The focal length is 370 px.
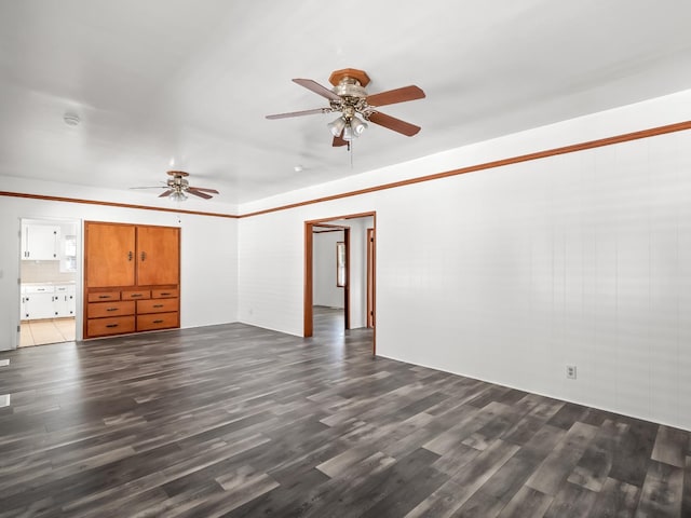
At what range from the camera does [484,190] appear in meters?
4.29

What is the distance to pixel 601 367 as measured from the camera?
3.43 metres

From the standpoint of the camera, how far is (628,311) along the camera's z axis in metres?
3.30

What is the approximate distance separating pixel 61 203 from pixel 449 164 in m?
6.50

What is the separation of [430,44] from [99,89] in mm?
2608

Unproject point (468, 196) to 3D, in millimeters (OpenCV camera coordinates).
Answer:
(1464, -741, 4438)

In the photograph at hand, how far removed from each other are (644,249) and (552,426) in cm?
172

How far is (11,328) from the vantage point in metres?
5.87

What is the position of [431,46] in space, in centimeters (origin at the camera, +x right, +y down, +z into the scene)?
(56, -139, 243)

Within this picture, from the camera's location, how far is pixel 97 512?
2.00 meters

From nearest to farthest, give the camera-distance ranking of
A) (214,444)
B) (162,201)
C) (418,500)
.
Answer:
(418,500)
(214,444)
(162,201)

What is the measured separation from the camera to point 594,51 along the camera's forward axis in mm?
2490

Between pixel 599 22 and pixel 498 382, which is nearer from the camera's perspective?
pixel 599 22

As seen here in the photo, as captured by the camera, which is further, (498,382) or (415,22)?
(498,382)

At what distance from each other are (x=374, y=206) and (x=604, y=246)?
300 centimetres

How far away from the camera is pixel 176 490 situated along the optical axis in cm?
219

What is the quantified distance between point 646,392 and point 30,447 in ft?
16.1

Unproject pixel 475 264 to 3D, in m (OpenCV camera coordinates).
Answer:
(1.52, 0.07, 4.34)

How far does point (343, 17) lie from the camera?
2.14 meters

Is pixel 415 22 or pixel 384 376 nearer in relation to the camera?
pixel 415 22

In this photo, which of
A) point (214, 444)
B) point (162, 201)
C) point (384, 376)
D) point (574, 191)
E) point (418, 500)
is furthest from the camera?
point (162, 201)

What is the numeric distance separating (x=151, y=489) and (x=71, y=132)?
12.2 ft

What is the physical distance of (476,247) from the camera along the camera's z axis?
4340 mm
